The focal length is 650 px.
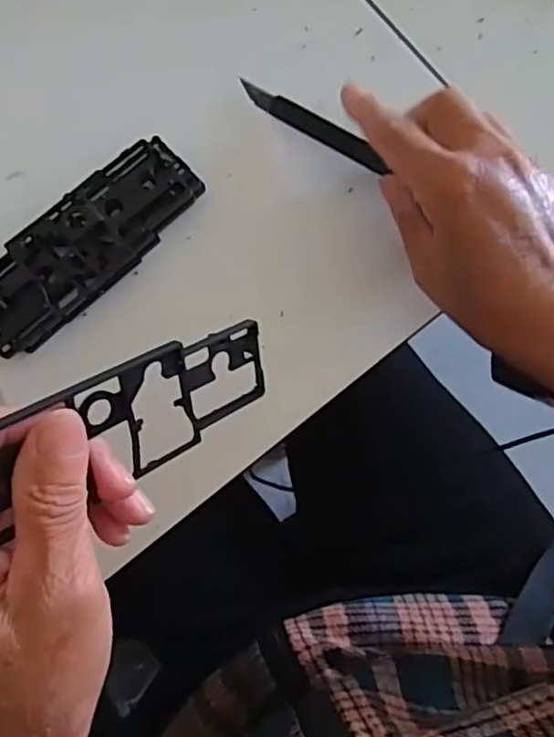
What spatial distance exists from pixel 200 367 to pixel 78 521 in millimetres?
71

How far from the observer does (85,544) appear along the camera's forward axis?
0.20 metres

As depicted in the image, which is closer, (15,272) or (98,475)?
(98,475)

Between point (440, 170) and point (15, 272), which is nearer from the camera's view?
point (440, 170)

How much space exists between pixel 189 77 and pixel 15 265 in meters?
0.14

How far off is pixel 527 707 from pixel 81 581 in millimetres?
199

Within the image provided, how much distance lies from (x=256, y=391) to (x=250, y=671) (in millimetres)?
193

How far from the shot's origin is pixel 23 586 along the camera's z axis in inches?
7.57

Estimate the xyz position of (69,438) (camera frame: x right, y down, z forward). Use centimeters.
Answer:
(-6.3, 2.1, 19.8)

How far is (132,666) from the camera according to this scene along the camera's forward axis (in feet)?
0.91

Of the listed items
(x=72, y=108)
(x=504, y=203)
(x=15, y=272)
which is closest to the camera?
(x=504, y=203)

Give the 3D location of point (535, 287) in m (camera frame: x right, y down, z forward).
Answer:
(0.104, -0.033, 0.263)

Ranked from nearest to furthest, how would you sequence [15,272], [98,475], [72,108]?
[98,475] < [15,272] < [72,108]

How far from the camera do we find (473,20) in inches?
13.93

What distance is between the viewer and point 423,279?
0.30 metres

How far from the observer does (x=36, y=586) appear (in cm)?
19.1

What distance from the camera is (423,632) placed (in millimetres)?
383

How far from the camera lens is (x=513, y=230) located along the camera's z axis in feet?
0.86

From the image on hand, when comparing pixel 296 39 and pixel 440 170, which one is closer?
pixel 440 170

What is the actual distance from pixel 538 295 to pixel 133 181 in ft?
0.64

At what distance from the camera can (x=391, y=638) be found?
38.2cm

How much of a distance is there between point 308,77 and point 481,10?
10.6 centimetres

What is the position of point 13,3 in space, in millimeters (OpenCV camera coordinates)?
(-143, -198, 348)
